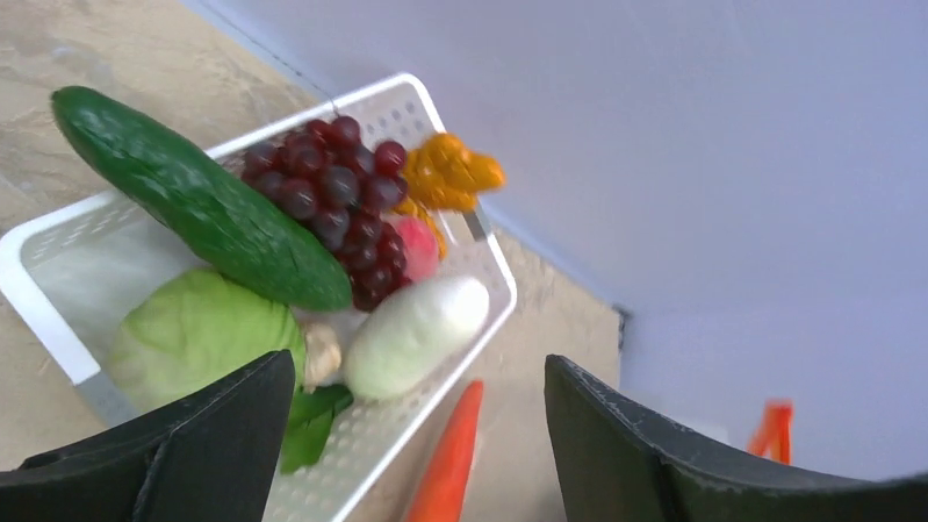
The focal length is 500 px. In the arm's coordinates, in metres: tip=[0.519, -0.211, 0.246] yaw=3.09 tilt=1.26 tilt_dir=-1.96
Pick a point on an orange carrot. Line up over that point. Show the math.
Orange carrot: at (433, 508)
Where the gripper would land: (156, 391)
Gap right in the image ≈ 0.203 m
Gap up in the image ≈ -0.082 m
Image right, in the arm's axes = (cos(yaw), sin(yaw)) = (cos(3.09), sin(3.09)) = (-0.999, 0.052)
Image up, in the arm's axes = (-sin(yaw), cos(yaw)) = (-0.052, -0.999)
Move = gap right × image right + gap up × image up = 0.203 × (-0.999, 0.052) + (-0.082) × (-0.052, -0.999) = (-0.199, 0.092) m
Target = tip + move = (0.519, -0.211) + (-0.199, 0.092) = (0.320, -0.119) m
Length of the move = √((-0.199)² + 0.092²) = 0.219 m
Already lined up (within 0.02 m)? 0.219 ≥ 0.02, so no
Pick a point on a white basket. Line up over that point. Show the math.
White basket: at (81, 262)
Where the gripper would land: (156, 391)
Gap right in the image ≈ -0.052 m
Gap up in the image ≈ 0.067 m
Image right, in the arm's axes = (cos(yaw), sin(yaw)) = (cos(3.09), sin(3.09)) = (-0.999, 0.052)
Image up, in the arm's axes = (-sin(yaw), cos(yaw)) = (-0.052, -0.999)
Move = gap right × image right + gap up × image up = -0.052 × (-0.999, 0.052) + 0.067 × (-0.052, -0.999) = (0.048, -0.070) m
Target = tip + move = (0.519, -0.211) + (0.048, -0.070) = (0.567, -0.281) m
Length of the move = √(0.048² + (-0.070)²) = 0.085 m
Already lined up (within 0.02 m)? 0.085 ≥ 0.02, so no
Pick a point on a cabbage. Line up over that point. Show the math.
Cabbage: at (204, 326)
Where the gripper would land: (156, 391)
Gap right in the image ≈ -0.009 m, after correcting for the viewing angle (in raw pixels, the point is right of the landing spot)
Gap up in the image ≈ 0.028 m
Image right, in the arm's axes = (cos(yaw), sin(yaw)) = (cos(3.09), sin(3.09)) = (-0.999, 0.052)
Image up, in the arm's axes = (-sin(yaw), cos(yaw)) = (-0.052, -0.999)
Move = gap right × image right + gap up × image up = -0.009 × (-0.999, 0.052) + 0.028 × (-0.052, -0.999) = (0.008, -0.028) m
Target = tip + move = (0.519, -0.211) + (0.008, -0.028) = (0.527, -0.239) m
Length of the move = √(0.008² + (-0.028)²) = 0.029 m
Already lined up (within 0.02 m)? 0.029 ≥ 0.02, so no
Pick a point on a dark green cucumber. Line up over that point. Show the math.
Dark green cucumber: at (231, 226)
Where the gripper would land: (156, 391)
Gap right in the image ≈ -0.017 m, after correcting for the viewing angle (in raw pixels, the point is right of the landing spot)
Gap up in the image ≈ 0.068 m
Image right, in the arm's axes = (cos(yaw), sin(yaw)) = (cos(3.09), sin(3.09)) = (-0.999, 0.052)
Image up, in the arm's axes = (-sin(yaw), cos(yaw)) = (-0.052, -0.999)
Move = gap right × image right + gap up × image up = -0.017 × (-0.999, 0.052) + 0.068 × (-0.052, -0.999) = (0.013, -0.069) m
Target = tip + move = (0.519, -0.211) + (0.013, -0.069) = (0.532, -0.280) m
Length of the move = √(0.013² + (-0.069)²) = 0.070 m
Already lined up (within 0.02 m)? 0.070 ≥ 0.02, so no
